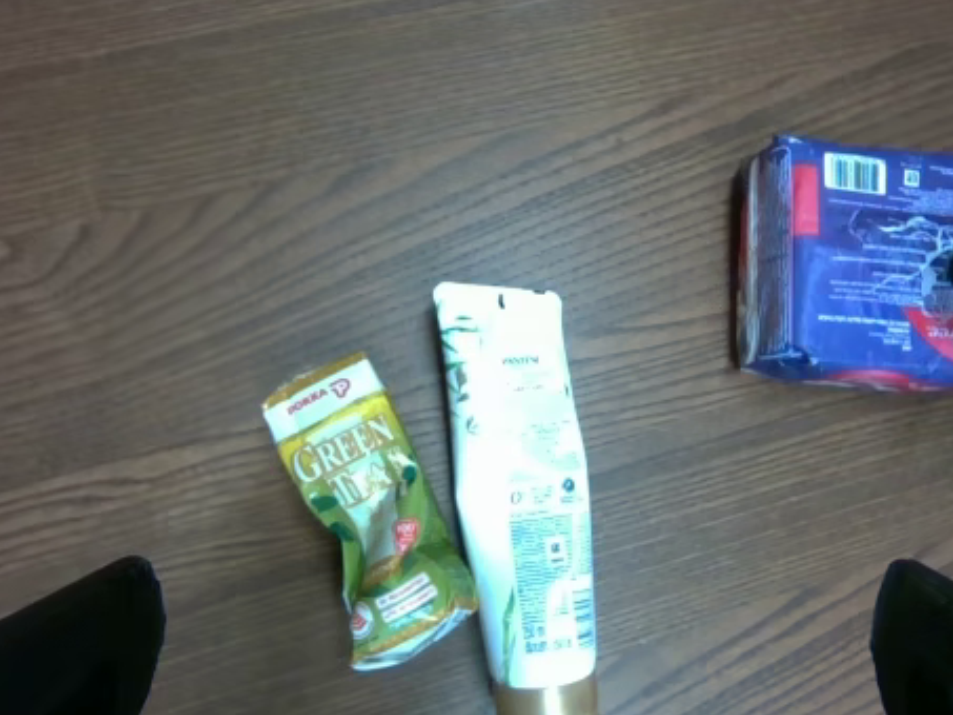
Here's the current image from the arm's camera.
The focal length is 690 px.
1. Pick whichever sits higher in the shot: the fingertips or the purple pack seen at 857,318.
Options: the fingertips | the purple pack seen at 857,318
the purple pack seen at 857,318
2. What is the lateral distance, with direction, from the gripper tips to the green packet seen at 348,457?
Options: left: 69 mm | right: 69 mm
left: 69 mm
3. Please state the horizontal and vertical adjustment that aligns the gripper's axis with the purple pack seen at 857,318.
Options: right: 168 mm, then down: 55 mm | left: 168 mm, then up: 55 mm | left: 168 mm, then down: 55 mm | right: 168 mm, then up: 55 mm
right: 168 mm, then down: 55 mm
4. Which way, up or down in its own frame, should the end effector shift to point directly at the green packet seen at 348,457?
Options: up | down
down
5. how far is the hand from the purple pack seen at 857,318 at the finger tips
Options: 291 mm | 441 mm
291 mm
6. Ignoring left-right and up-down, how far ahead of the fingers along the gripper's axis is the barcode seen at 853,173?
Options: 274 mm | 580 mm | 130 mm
274 mm
